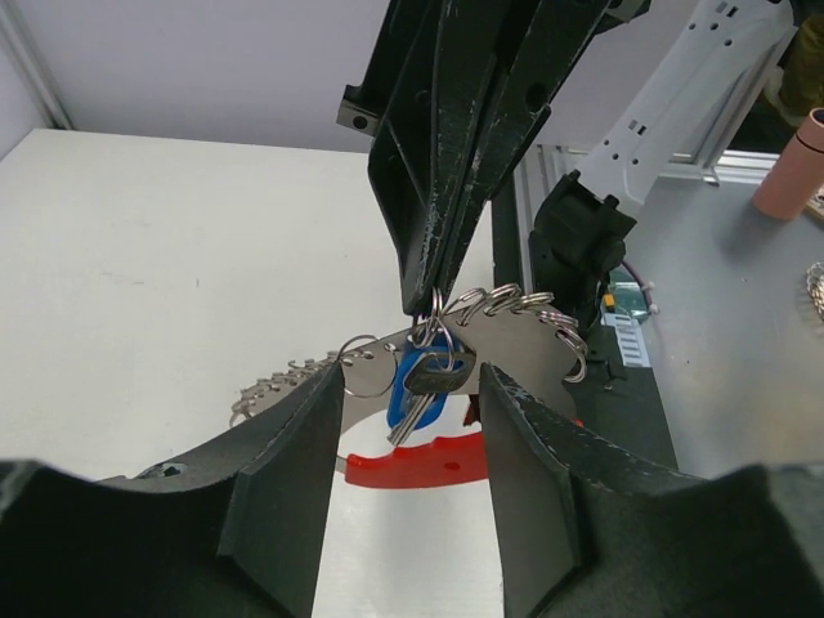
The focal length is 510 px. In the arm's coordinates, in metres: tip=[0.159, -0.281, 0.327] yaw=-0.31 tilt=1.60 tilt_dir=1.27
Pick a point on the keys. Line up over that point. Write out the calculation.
Keys: at (431, 376)
Where the gripper would land: (393, 604)
Gap right in the picture ≈ 0.008 m
Gap up in the picture ≈ 0.015 m
Picture right, in the arm's axes = (cos(yaw), sin(yaw)) = (cos(-0.31), sin(-0.31)) = (0.952, -0.305)
Picture up, in the arm's axes = (-sin(yaw), cos(yaw)) = (0.305, 0.952)
Move = gap right × picture right + gap up × picture up = 0.008 × (0.952, -0.305) + 0.015 × (0.305, 0.952) = (0.012, 0.012) m
Target = tip + move = (0.159, -0.281) + (0.012, 0.012) = (0.171, -0.269) m
Length of the move = √(0.012² + 0.012²) = 0.017 m
Lined up before the move (within 0.02 m)? 0.017 < 0.02, so yes
